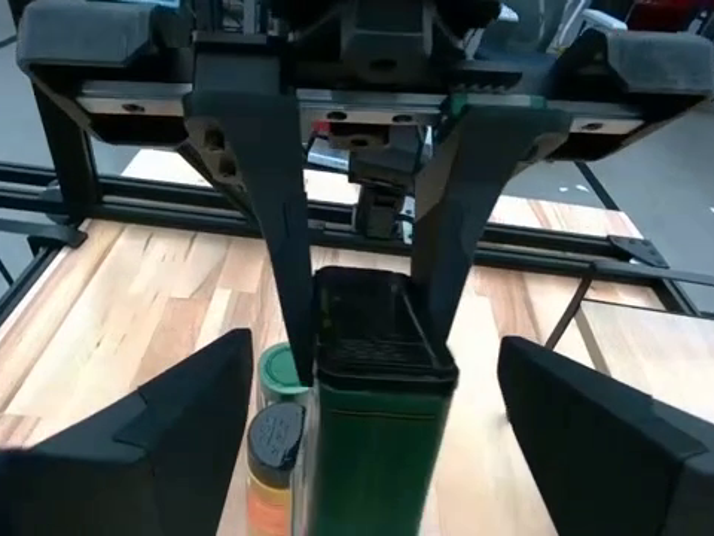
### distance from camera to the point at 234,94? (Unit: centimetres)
roughly 11.8cm

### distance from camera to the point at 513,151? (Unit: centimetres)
roughly 13.0cm

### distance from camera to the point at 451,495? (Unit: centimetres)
roughly 38.5cm

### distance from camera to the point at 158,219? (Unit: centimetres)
roughly 58.5cm

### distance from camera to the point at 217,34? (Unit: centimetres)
roughly 12.4cm

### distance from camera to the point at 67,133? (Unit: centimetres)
roughly 51.2cm

